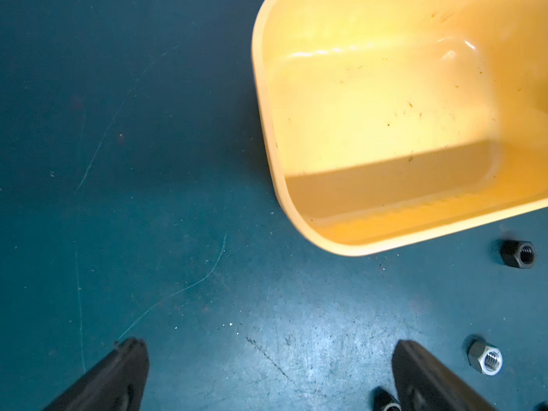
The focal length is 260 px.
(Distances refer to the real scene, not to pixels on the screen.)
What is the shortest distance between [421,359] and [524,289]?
0.271 meters

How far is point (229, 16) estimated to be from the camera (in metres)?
0.214

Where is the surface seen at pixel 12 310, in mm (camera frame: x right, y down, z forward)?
(-184, 69, 180)

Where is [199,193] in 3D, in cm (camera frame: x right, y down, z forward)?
(-5.9, -0.9, 20.6)

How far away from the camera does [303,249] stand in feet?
0.724

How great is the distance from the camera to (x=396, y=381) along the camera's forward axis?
0.096 meters

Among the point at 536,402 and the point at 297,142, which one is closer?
the point at 297,142

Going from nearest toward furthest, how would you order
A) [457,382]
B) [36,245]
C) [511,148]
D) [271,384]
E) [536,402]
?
[457,382] → [36,245] → [271,384] → [511,148] → [536,402]

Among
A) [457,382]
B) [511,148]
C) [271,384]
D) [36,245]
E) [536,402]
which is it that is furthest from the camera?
[536,402]

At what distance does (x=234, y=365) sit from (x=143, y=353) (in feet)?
0.431

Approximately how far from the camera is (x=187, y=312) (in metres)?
0.202

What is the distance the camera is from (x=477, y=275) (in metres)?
0.252

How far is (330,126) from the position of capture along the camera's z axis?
222 mm

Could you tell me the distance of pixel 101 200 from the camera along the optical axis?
0.193m

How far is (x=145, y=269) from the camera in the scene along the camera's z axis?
0.197 meters

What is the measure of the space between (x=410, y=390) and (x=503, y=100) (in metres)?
0.269

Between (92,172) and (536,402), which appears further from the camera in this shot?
(536,402)

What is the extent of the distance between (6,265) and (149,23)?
0.196 metres

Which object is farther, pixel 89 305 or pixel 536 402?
pixel 536 402

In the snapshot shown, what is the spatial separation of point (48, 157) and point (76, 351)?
13.3cm

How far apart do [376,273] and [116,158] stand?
22.9 cm

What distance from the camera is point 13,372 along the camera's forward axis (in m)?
0.179

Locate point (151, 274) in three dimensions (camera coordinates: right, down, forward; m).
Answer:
(-0.094, 0.049, 0.198)
